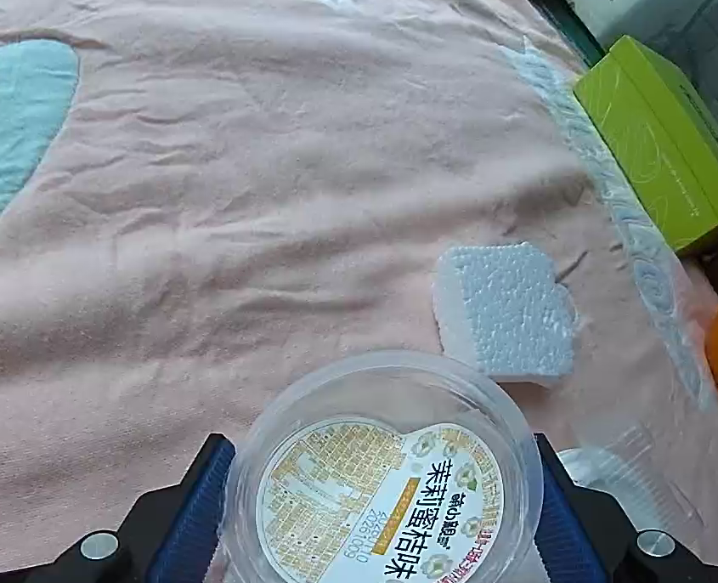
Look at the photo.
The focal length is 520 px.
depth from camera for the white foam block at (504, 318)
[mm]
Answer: approximately 214 mm
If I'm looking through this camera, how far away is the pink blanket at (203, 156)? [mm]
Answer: approximately 204 mm
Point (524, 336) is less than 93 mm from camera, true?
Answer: no
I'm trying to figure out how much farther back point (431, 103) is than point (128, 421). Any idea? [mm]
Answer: approximately 172 mm
